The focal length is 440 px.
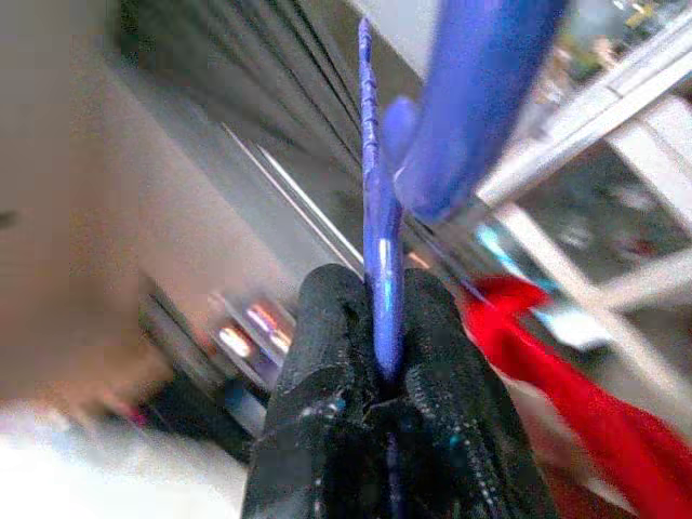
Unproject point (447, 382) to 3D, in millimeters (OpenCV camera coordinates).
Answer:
(14, 18, 62)

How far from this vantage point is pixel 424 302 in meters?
0.077

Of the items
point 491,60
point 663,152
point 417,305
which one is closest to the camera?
point 491,60

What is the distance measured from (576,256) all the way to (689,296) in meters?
0.233

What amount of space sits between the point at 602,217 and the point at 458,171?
104.8cm

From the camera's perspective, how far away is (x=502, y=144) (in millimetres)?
64

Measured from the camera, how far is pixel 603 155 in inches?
35.15

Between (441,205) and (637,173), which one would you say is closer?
(441,205)

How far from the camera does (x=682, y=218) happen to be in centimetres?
84.8

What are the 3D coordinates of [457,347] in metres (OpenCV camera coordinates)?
(0.017, 0.014, 0.068)

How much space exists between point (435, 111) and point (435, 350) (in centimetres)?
3.5

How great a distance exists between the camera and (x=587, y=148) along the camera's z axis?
894 mm

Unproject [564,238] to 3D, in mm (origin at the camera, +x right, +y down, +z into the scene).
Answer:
(517, -38, 1030)

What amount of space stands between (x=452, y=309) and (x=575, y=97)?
0.993 meters

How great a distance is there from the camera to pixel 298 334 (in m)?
0.071

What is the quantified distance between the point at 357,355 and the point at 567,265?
108.9 centimetres

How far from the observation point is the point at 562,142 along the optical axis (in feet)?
3.061

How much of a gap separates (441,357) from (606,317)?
115.3 cm

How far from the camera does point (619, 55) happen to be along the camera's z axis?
0.842 meters

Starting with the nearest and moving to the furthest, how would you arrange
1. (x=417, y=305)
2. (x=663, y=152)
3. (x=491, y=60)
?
(x=491, y=60), (x=417, y=305), (x=663, y=152)

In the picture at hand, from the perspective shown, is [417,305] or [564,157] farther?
[564,157]

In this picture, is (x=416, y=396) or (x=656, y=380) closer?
(x=416, y=396)

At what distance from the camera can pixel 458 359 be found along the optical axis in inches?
2.57
